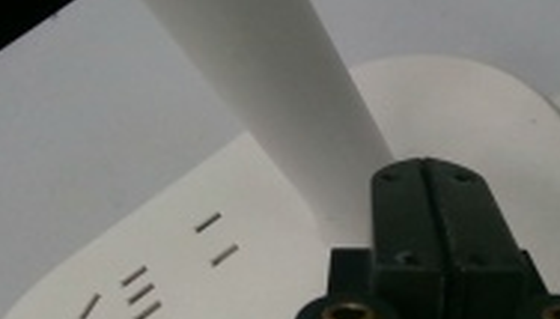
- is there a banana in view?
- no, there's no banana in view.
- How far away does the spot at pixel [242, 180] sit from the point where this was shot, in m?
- Close to 0.182 meters.
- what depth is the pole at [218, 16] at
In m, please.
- The depth is 0.096 meters.
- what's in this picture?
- a dark gripper sits at the lower right in front of a pale post and smooth white surfaces, one of which has several short dark slots.
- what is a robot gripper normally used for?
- it's used for grabbing and holding things.
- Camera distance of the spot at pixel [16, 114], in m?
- Estimated at 0.308 meters.
